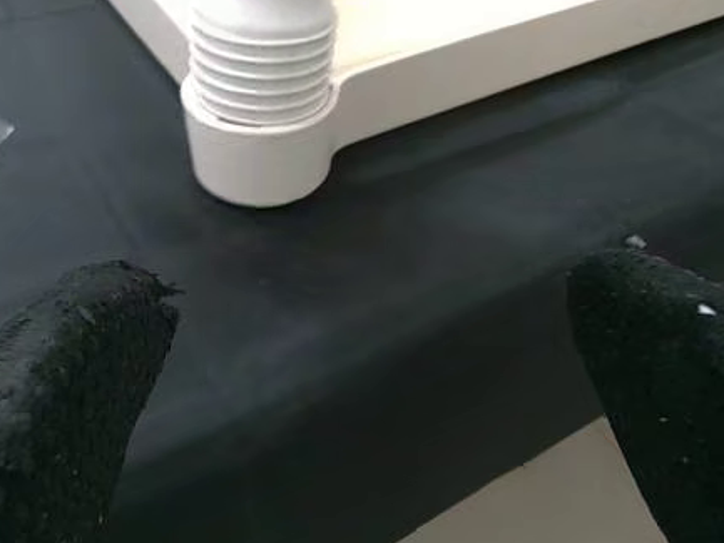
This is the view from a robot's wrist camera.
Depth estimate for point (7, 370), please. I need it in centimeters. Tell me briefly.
Roughly 6.5 cm.

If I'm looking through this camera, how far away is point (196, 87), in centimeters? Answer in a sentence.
The camera is 22.6 cm from point (196, 87).

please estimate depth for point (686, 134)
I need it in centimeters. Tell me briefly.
Somewhere near 31.1 cm.

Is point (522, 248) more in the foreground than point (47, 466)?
no

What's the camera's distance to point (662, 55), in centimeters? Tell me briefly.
Roughly 35.1 cm.

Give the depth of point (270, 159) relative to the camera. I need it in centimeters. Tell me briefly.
Around 23.1 cm.

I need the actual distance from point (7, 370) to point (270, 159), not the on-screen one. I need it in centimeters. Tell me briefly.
Roughly 17.3 cm in a straight line.

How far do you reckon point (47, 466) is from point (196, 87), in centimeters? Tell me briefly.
Around 18.3 cm.

